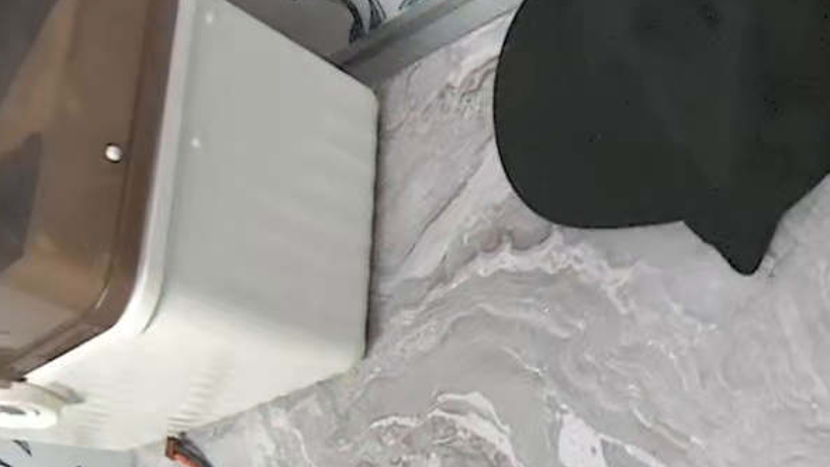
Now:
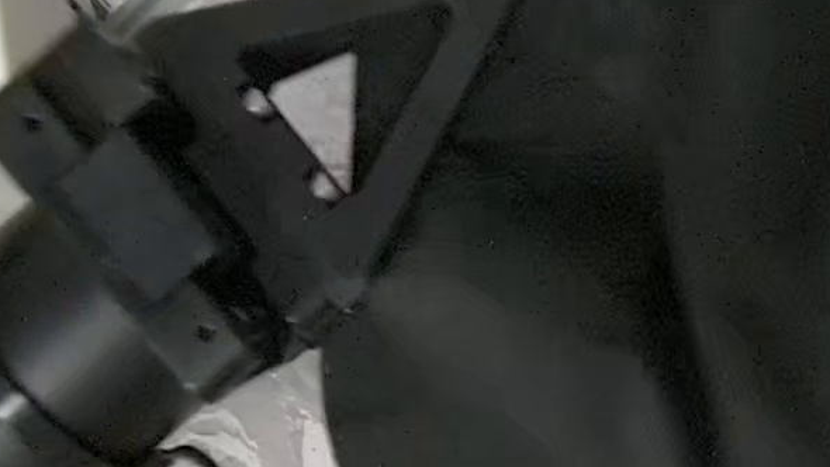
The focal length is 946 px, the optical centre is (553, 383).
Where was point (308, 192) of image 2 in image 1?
moved
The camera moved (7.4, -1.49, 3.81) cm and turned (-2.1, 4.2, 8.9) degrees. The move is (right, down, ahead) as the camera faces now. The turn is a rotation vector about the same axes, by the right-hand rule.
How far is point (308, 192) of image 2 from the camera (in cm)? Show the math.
Match in image 1: it moved, so can't triangulate
Depth ≈ 19.1 cm
